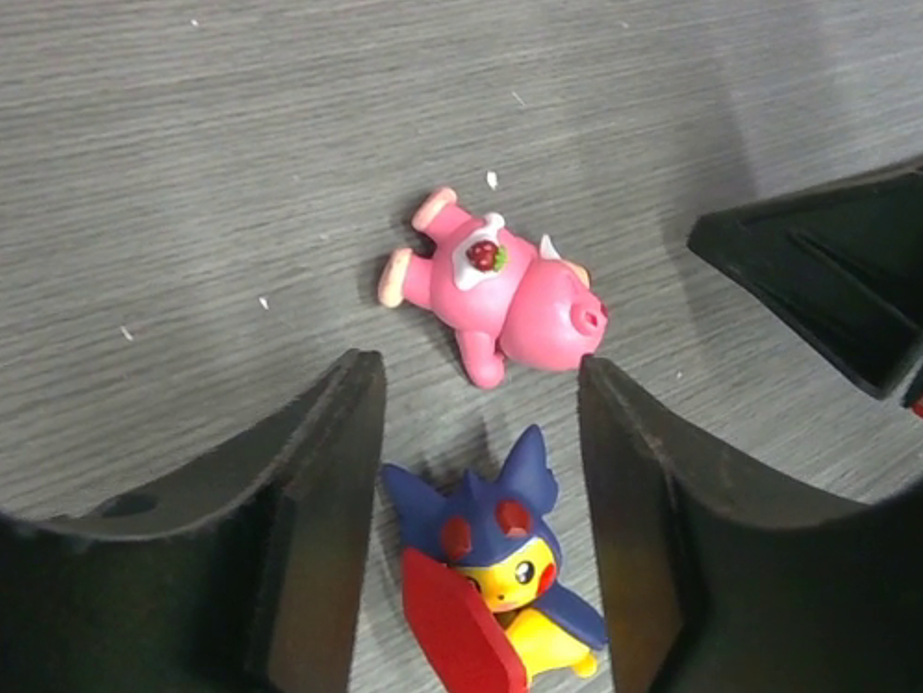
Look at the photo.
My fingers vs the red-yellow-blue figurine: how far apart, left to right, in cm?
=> 0.3 centimetres right, roughly.
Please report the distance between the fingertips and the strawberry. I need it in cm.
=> Approximately 4.9 centimetres.
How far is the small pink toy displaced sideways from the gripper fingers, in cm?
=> Estimate: 1.0 centimetres right.
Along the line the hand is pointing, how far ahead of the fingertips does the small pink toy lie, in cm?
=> The small pink toy: 4.3 centimetres.
